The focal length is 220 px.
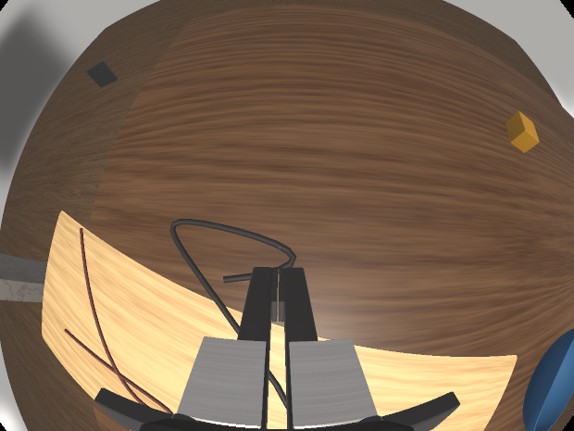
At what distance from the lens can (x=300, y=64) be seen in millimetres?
210

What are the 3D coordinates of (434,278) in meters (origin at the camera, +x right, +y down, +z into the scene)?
(0.119, 0.051, 0.143)

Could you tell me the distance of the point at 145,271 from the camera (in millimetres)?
159

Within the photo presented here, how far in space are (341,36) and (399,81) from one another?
0.366 ft

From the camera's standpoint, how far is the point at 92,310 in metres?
0.146

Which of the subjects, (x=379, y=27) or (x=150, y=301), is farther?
(x=379, y=27)

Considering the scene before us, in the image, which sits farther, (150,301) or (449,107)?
(449,107)

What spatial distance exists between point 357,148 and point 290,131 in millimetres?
61

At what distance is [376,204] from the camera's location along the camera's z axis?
0.162 meters

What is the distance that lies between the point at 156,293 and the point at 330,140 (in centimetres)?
19.9

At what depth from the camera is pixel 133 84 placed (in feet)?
4.301

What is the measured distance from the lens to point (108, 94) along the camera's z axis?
1.342 metres

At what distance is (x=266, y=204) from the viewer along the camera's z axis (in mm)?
168

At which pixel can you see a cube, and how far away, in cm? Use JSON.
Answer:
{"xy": [514, 133], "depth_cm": 16.0}

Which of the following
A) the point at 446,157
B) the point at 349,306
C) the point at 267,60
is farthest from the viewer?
the point at 267,60

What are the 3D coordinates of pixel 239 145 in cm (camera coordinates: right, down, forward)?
(-4.2, -6.3, 18.5)

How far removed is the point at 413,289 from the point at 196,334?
17.2cm

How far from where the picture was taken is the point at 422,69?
0.670ft
